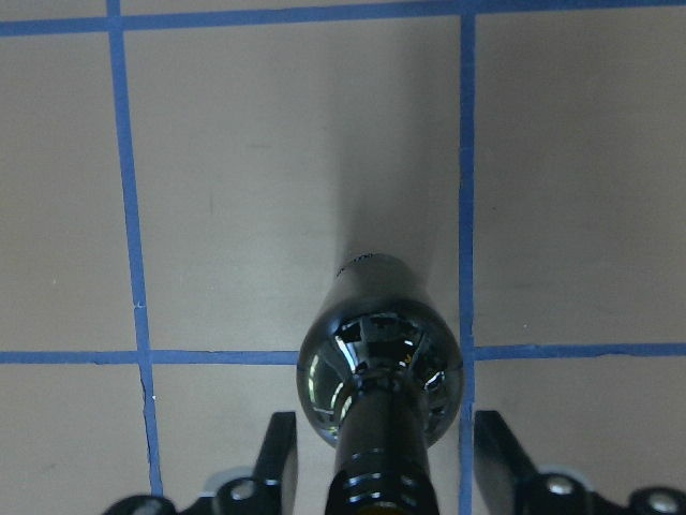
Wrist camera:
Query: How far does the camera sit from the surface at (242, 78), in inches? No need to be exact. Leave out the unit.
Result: 14
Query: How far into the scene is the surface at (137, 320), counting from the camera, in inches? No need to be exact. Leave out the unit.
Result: 15
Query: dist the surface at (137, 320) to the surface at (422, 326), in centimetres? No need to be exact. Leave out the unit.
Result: 26
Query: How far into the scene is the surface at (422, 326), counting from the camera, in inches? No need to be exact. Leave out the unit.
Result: 8
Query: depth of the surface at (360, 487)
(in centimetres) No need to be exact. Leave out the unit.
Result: 12
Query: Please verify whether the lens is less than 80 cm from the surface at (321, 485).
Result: Yes.
